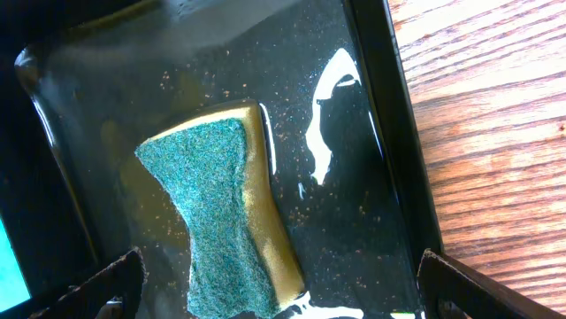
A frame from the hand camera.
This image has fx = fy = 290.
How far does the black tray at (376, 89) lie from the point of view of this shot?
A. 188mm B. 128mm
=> B.
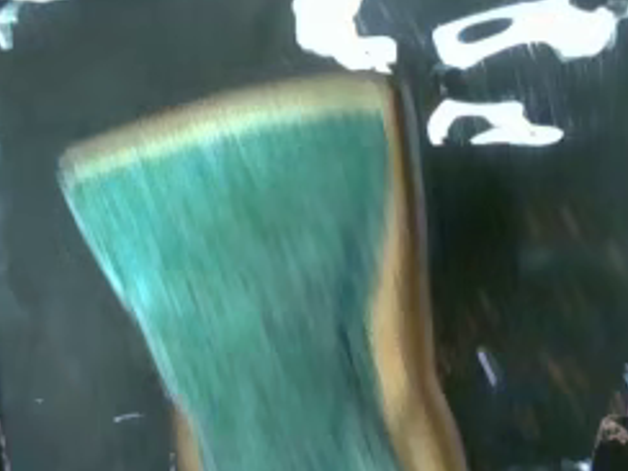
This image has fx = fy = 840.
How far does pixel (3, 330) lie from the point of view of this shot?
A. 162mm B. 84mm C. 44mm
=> A.
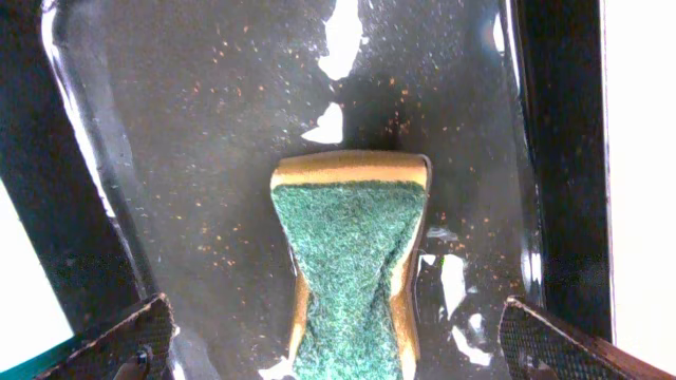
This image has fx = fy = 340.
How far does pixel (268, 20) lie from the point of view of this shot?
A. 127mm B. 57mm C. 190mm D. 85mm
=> A.
